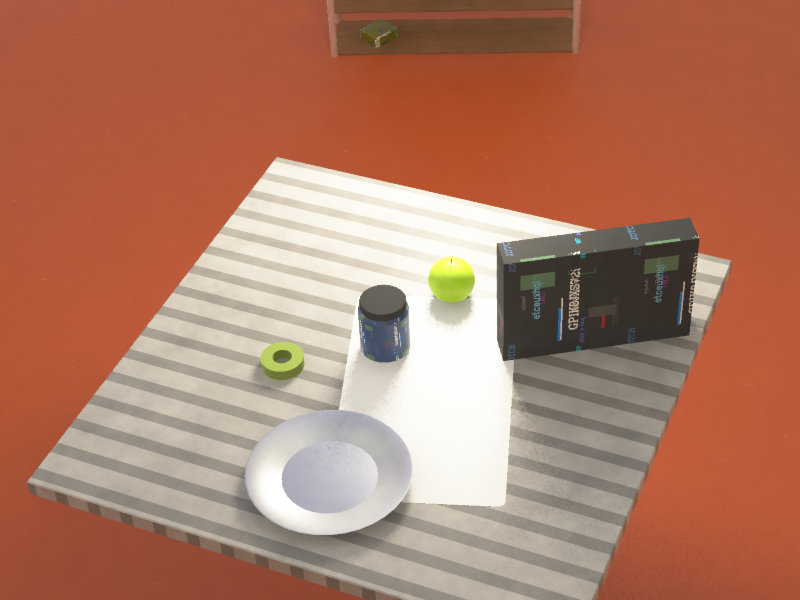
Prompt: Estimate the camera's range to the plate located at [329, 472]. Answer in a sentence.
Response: The distance between the camera and the plate located at [329, 472] comes out to 253cm.

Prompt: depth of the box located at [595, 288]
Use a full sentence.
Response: The z-distance from the camera to the box located at [595, 288] is 263cm.

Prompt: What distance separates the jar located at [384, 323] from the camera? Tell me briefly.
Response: The jar located at [384, 323] sits 265cm from the camera.

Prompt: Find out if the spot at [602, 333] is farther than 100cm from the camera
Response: Yes

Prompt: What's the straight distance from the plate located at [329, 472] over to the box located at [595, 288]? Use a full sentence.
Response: The direct distance between the plate located at [329, 472] and the box located at [595, 288] works out to 51cm.

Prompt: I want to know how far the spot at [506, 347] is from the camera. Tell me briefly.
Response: The camera is separated from the spot at [506, 347] by 268cm.

